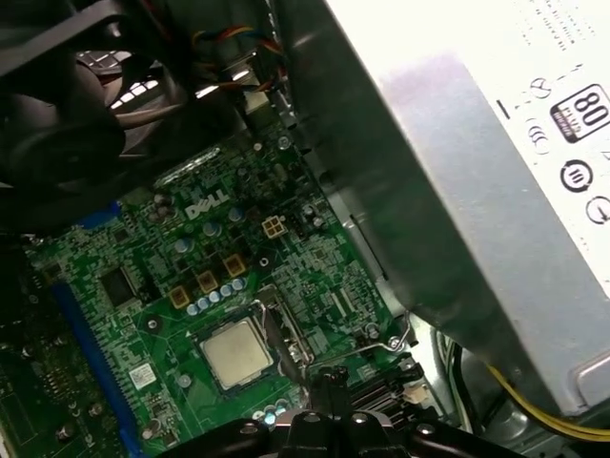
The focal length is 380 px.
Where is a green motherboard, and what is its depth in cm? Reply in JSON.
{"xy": [235, 239], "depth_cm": 22.1}
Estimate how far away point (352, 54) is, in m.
0.082
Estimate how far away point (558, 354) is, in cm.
7.5
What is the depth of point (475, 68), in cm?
7.8
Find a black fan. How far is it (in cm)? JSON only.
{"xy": [69, 156], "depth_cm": 12.4}
